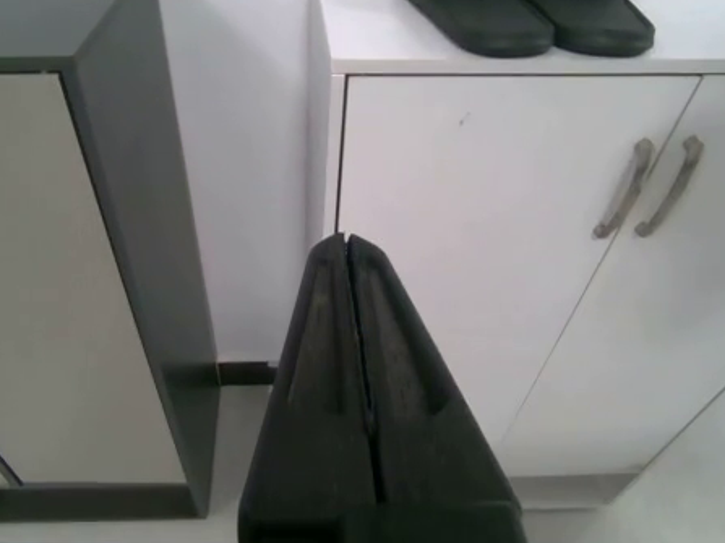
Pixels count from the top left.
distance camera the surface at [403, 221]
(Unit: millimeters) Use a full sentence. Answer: The camera sees the surface at [403, 221] at a depth of 437 millimeters.
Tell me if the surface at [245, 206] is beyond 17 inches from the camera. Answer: Yes.
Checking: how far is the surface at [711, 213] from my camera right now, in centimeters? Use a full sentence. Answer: The surface at [711, 213] appears at a camera distance of 47 centimeters.
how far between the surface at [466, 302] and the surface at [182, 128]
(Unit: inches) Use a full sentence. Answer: The Euclidean distance from the surface at [466, 302] to the surface at [182, 128] measures 16 inches.
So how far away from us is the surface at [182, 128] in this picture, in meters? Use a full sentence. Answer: The distance from the camera to the surface at [182, 128] is 0.64 meters.
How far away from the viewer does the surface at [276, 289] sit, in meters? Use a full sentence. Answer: The camera sees the surface at [276, 289] at a depth of 0.84 meters.
